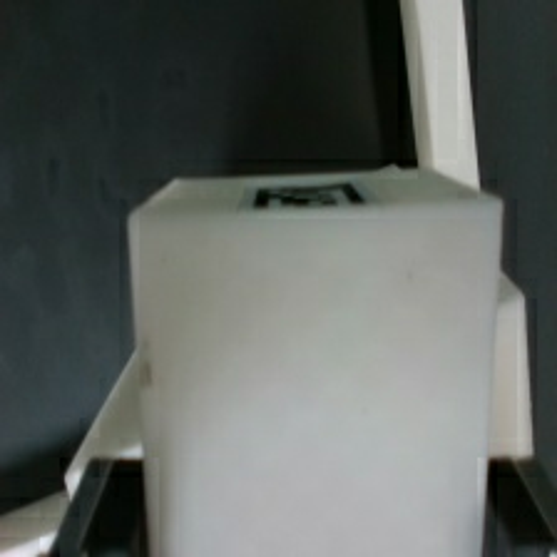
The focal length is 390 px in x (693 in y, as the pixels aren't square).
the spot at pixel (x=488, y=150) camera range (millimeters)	220
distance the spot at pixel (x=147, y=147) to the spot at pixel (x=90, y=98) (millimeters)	35
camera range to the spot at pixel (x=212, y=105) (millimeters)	221
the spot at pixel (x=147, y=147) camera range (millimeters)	226
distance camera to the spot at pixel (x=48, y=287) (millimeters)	241
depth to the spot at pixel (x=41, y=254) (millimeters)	238
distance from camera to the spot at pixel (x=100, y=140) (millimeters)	226
